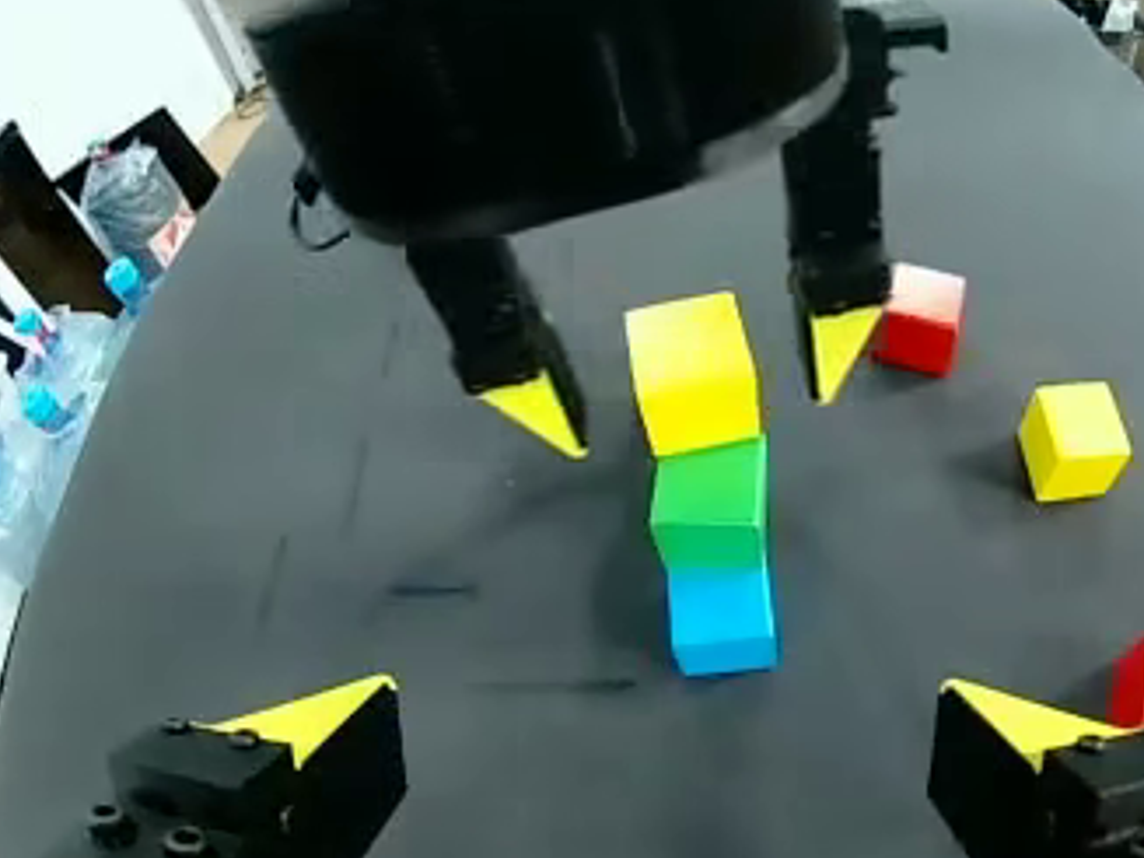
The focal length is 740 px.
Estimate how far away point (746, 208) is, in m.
0.355
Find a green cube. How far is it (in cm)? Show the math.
Location: (711, 495)
Edges: (708, 450), (708, 569)
Size in pixels = 569 - 450 = 119 px
True size ≈ 3.4 cm
Distance = focal length * true size / size in pixels = 740 * 3.4 / 119 = 21.1 cm
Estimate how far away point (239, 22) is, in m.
2.294
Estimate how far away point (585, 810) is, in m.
0.205
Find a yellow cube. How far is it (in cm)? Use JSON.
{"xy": [1075, 450], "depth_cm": 21.7}
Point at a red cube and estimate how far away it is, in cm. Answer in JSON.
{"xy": [921, 320], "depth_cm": 25.9}
